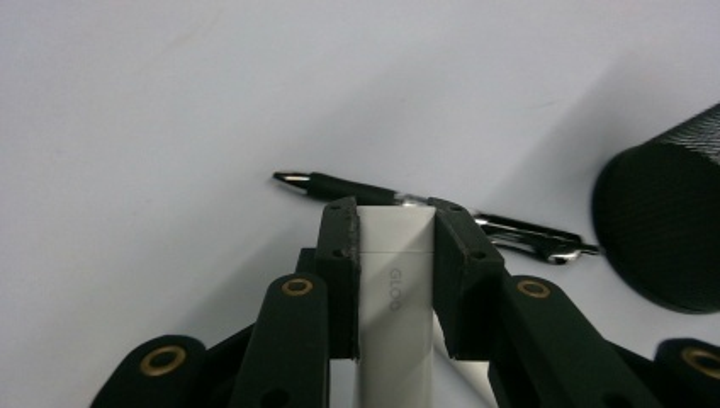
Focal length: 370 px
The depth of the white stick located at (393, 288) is 0.09 m.
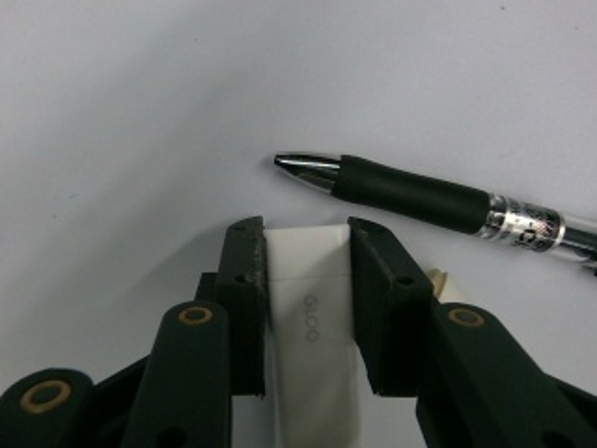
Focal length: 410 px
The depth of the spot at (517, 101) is 0.11 m.
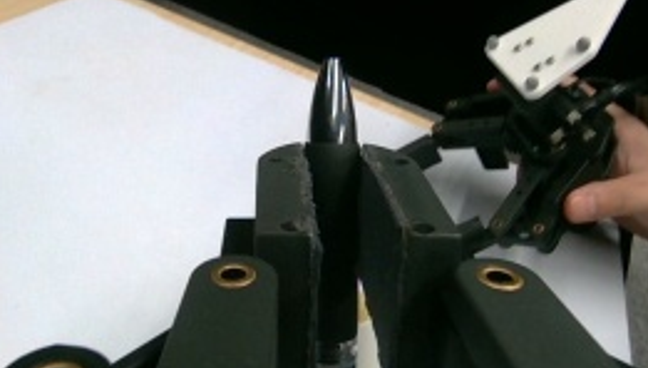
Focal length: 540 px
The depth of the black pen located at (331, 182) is 0.10 m.
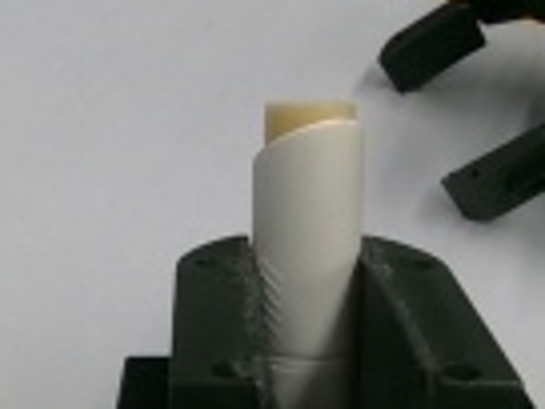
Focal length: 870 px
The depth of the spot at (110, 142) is 0.30 m.
